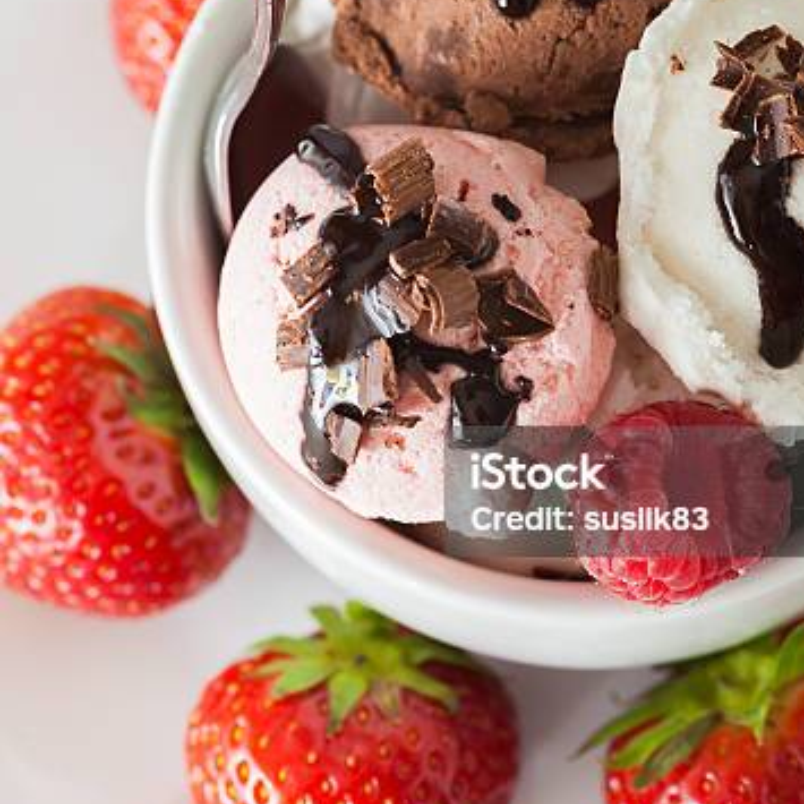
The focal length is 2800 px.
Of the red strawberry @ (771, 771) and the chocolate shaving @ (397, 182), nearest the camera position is the chocolate shaving.
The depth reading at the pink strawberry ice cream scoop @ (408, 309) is 32.6 cm.
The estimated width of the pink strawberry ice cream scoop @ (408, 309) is 4.6 cm.
